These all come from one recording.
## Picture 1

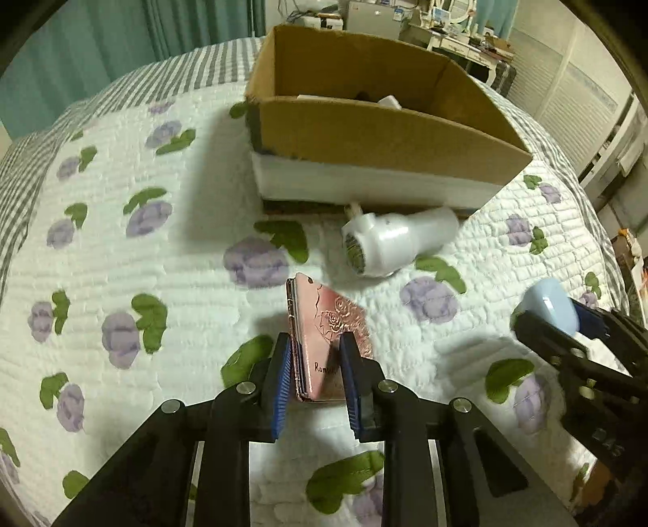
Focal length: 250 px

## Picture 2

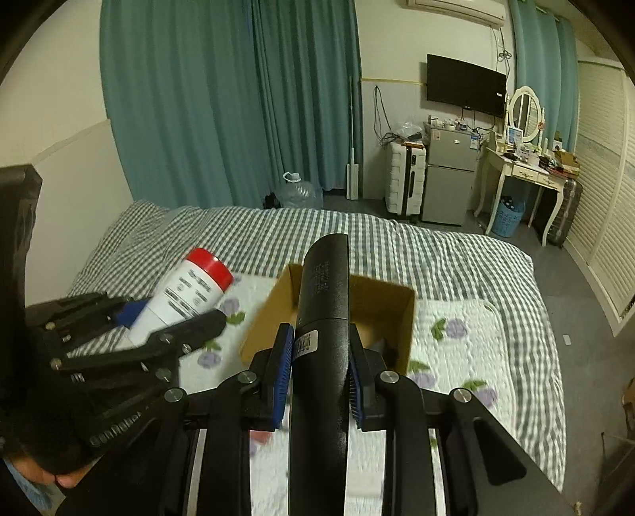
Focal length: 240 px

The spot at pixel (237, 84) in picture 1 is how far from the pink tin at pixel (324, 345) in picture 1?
33.9 centimetres
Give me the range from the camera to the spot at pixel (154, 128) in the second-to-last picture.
22.1 centimetres
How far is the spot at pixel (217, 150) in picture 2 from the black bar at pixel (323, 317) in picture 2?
174.6 centimetres
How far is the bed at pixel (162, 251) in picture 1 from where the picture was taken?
17.3 centimetres
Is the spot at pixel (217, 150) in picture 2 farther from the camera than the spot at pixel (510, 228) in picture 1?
yes
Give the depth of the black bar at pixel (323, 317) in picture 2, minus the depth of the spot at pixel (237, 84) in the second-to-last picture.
-14.4 centimetres
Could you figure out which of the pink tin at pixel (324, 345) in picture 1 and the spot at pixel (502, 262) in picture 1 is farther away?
the spot at pixel (502, 262) in picture 1
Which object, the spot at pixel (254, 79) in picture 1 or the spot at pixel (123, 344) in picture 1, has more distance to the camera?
the spot at pixel (123, 344) in picture 1
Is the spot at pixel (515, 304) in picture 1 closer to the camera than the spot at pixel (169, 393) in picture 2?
no
